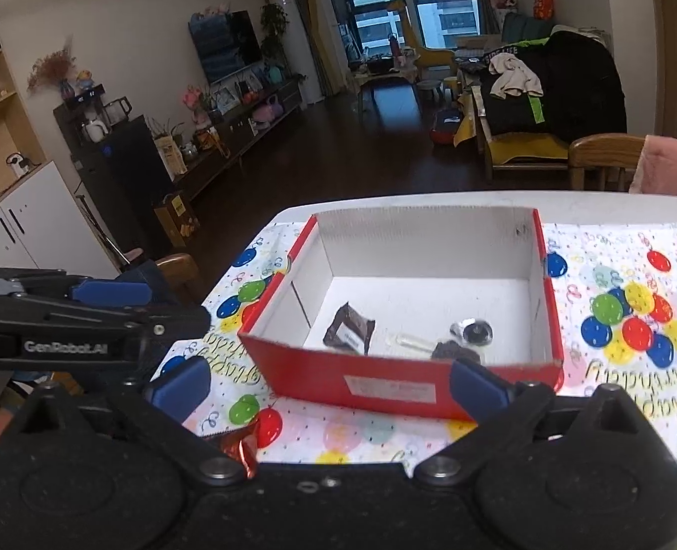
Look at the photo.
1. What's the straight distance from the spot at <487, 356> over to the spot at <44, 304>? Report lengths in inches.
15.1 in.
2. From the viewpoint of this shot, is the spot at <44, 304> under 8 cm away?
No.
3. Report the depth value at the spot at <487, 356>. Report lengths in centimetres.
37.1 cm.
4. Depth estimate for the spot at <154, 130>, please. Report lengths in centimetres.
253.5 cm.
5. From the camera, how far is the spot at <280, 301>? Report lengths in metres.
0.397 m.
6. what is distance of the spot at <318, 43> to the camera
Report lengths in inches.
163.1 in.
